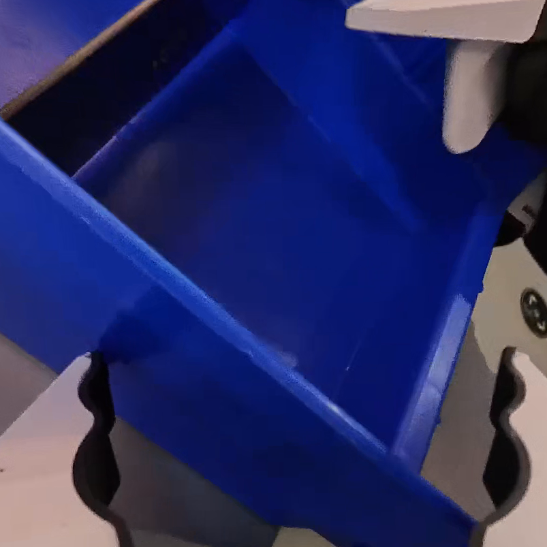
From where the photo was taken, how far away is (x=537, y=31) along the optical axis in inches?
8.15

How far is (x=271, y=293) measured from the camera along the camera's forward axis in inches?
9.26

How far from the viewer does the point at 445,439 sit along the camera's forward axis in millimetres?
265

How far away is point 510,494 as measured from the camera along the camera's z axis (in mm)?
83

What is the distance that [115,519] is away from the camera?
77 millimetres

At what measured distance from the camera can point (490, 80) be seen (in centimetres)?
22.6

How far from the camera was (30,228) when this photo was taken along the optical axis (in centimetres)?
11.0

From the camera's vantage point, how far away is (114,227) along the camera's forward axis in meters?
0.10
